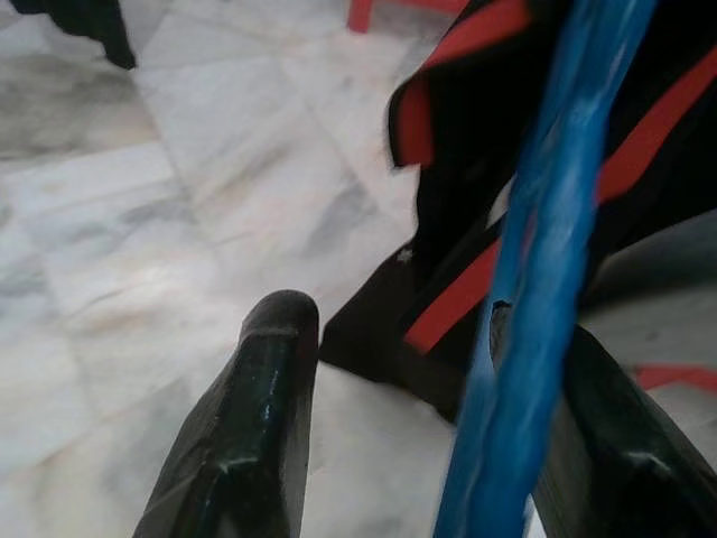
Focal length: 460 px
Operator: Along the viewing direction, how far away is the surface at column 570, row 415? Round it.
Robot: 6 cm
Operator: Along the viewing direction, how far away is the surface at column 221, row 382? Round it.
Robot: 7 cm
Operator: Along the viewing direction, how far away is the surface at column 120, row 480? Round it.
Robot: 68 cm
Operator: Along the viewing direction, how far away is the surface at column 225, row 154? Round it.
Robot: 95 cm
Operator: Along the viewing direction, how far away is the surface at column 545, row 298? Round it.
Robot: 7 cm
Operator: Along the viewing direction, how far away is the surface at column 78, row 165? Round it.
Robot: 93 cm
